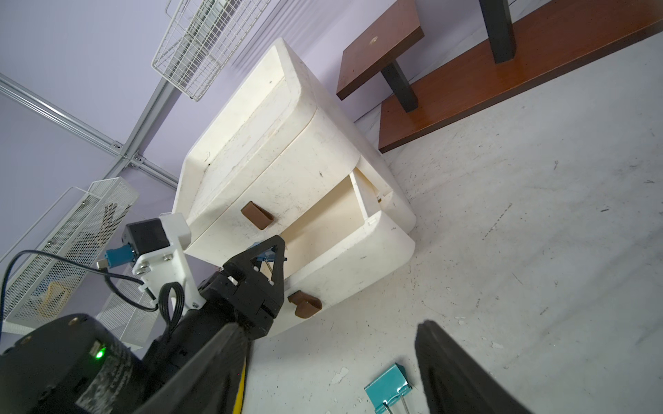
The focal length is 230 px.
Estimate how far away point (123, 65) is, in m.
0.553
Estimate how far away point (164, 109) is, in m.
0.629
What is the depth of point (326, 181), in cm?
28.1
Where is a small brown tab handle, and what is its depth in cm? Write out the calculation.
Position in the image: (307, 302)
Edges: (298, 291), (312, 315)
Size in the image = √((312 − 298)² + (315 − 291)²) = 28 px
Real size ≈ 3.3 cm
Distance from the camera = focal length × real size / size in the image = 230 × 3.3 / 28 = 27.1 cm
